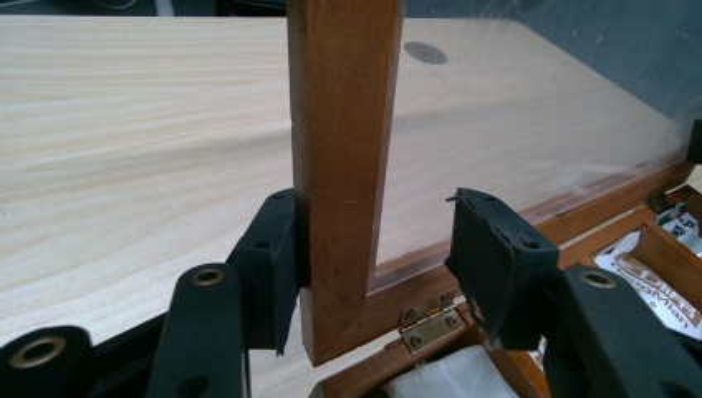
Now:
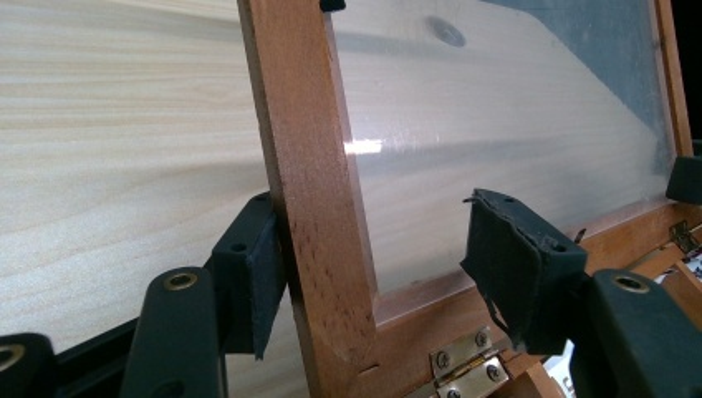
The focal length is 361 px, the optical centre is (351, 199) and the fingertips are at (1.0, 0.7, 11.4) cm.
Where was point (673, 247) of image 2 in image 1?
[644, 209]
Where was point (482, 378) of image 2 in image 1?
[441, 326]
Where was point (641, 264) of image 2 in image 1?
[610, 226]
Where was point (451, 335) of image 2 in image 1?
[423, 299]
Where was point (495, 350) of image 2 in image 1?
[454, 305]
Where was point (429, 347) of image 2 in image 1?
[403, 308]
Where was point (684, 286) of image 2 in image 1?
[657, 241]
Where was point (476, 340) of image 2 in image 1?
[441, 300]
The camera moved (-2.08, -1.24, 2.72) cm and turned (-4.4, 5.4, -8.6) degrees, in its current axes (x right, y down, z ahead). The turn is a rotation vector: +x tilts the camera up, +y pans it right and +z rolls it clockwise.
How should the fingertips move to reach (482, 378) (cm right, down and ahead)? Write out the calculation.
Match in image 1: (441, 326)
Lens distortion: small
Corrected for the turn = (441, 326) rotated by (4.4, -5.4, 8.6) degrees = (387, 303)
Disparity in x = 387 - 482 = -95 px
Pixels from centre = 387 - 351 = 36 px
Depth = (focal length * move right - pixels from centre * move ahead) / disparity = (361 * (-2.08) - 36 * 2.72) / (-95) = (-750.88 - 97.92) / (-95) = -848.8 / (-95) = 8.9 cm
Right of the camera = (x - centre x) * depth / focal length = (482 - 351) * 8.9 / 361 = 3.2 cm
Down from the camera = (y - centre y) * depth / focal length = (378 - 199) * 8.9 / 361 = 4.4 cm
Offset = (right, down, depth) - fingertips = (3.2, 4.4, 8.9) - (1.0, 0.7, 11.4) = (2.2, 3.7, -2.5) cm
Would the fingertips close on that exact spot? no
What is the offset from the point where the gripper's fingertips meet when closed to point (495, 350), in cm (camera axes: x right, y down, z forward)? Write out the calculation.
Match in image 1: (454, 305)
Lens distortion: small
Corrected for the turn = (454, 305) rotated by (4.4, -5.4, 8.6) degrees = (402, 285)
Disparity in x = 402 - 495 = -93 px
Pixels from centre = 402 - 351 = 51 px
Depth = (focal length * move right - pixels from centre * move ahead) / disparity = (361 * (-2.08) - 51 * 2.72) / (-93) = (-750.88 - 138.72) / (-93) = -889.6 / (-93) = 9.6 cm
Right of the camera = (x - centre x) * depth / focal length = (495 - 351) * 9.6 / 361 = 3.8 cm
Down from the camera = (y - centre y) * depth / focal length = (350 - 199) * 9.6 / 361 = 4.0 cm
Offset = (right, down, depth) - fingertips = (3.8, 4.0, 9.6) - (1.0, 0.7, 11.4) = (2.8, 3.3, -1.8) cm
Would the fingertips close on that exact spot? no
